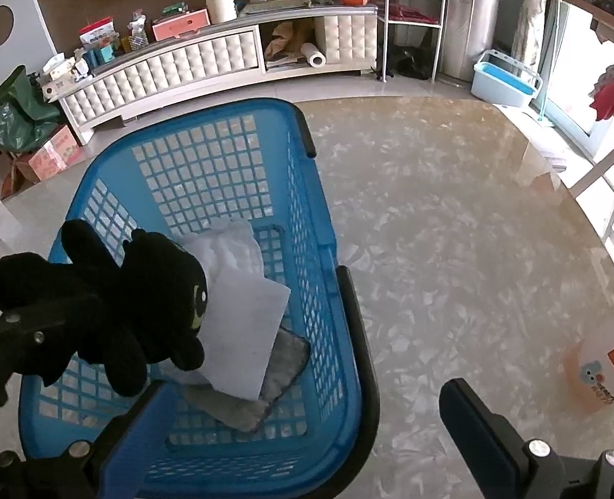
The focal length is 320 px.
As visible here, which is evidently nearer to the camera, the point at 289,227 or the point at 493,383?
the point at 493,383

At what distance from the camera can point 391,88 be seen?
54.83 inches

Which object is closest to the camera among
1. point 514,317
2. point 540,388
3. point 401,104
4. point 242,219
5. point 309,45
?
point 540,388

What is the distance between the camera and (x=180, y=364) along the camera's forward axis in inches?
5.77

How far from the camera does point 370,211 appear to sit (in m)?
0.317

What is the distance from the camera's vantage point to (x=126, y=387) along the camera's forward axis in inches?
4.47

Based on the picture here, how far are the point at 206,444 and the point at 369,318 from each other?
164 millimetres

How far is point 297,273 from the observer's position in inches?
10.20

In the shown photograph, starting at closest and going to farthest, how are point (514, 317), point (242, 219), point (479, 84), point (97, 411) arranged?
point (97, 411), point (514, 317), point (242, 219), point (479, 84)

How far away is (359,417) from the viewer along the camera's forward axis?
0.090 metres

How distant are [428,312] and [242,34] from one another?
1.507 m

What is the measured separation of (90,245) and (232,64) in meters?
1.534

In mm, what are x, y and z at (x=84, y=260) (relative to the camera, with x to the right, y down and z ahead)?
(-114, 2, 130)

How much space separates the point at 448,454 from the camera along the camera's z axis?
0.571 feet

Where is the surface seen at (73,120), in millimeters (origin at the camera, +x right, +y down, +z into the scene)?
(-1282, -769, 1272)

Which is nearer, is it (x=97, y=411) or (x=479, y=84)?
(x=97, y=411)

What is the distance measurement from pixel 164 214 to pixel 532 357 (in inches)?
14.36

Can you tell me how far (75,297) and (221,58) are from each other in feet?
5.109

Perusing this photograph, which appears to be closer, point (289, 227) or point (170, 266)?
point (170, 266)

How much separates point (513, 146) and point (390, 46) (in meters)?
1.380

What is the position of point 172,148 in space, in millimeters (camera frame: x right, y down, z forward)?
(-112, -88, 236)

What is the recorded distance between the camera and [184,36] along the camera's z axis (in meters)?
1.135

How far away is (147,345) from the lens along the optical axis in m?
0.136
